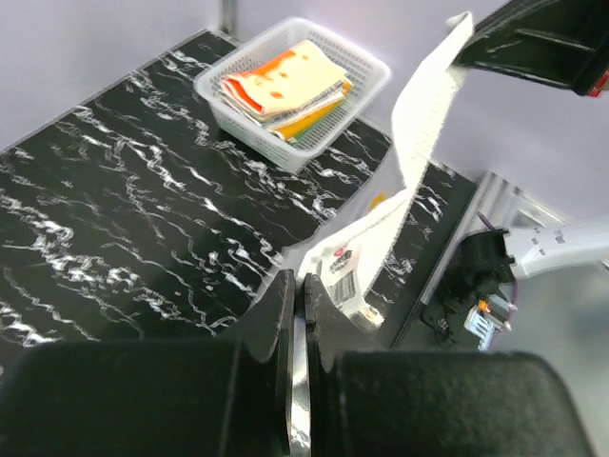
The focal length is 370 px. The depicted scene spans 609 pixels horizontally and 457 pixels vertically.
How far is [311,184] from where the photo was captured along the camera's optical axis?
0.725m

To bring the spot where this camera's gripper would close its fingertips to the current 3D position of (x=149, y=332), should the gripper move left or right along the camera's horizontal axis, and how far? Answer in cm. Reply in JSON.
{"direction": "left", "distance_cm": 22.7}

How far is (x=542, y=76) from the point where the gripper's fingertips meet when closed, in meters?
0.212

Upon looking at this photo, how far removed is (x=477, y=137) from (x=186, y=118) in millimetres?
616

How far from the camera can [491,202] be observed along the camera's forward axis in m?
0.786

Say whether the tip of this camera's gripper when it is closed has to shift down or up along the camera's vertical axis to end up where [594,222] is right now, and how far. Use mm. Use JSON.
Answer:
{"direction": "up", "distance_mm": 32}

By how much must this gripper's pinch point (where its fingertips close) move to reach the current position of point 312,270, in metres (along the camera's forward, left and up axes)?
(0.004, -0.005, 0.003)

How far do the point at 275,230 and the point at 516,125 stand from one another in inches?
20.66

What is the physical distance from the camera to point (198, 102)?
2.550ft

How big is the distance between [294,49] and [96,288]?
59.7 cm

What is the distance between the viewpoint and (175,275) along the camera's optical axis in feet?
1.931

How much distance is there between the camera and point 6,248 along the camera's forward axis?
0.563 metres

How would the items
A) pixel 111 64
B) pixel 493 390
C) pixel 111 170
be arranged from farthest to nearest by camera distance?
pixel 111 64 > pixel 111 170 > pixel 493 390

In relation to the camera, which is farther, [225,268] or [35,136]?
[35,136]

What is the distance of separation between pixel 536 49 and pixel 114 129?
705 mm

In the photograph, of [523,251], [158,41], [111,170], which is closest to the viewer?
[523,251]

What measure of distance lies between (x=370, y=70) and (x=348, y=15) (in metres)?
0.119

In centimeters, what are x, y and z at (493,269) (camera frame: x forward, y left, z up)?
(53.4, -27.2, -5.5)

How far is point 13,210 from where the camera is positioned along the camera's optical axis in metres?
0.593

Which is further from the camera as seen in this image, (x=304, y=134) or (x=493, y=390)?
(x=304, y=134)

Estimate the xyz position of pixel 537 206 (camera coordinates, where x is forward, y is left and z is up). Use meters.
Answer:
(0.807, -0.508, 0.057)

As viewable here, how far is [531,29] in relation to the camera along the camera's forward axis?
8.80 inches

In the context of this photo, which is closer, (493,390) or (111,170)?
(493,390)

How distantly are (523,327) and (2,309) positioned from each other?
0.831m

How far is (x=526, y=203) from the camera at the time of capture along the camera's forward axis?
0.802 m

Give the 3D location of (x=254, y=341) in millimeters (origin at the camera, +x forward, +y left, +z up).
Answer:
(78, 11, -23)

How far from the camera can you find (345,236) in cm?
16.1
